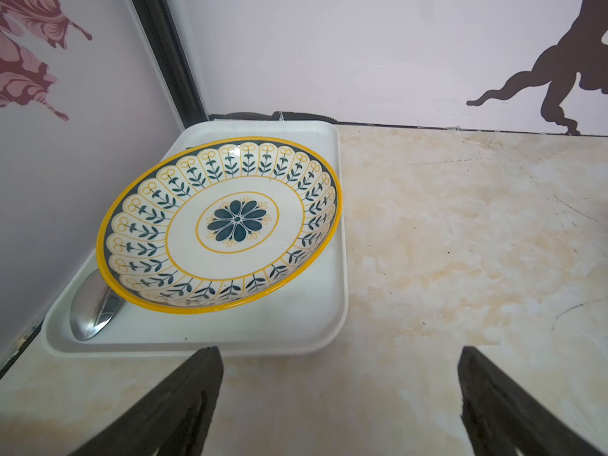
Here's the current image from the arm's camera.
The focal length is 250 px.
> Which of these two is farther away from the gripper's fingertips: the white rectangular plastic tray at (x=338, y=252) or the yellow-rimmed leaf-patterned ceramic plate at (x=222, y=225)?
yellow-rimmed leaf-patterned ceramic plate
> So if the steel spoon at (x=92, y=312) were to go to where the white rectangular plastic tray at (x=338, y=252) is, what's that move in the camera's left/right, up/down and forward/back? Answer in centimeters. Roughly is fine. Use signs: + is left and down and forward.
[-18, -3, 5]
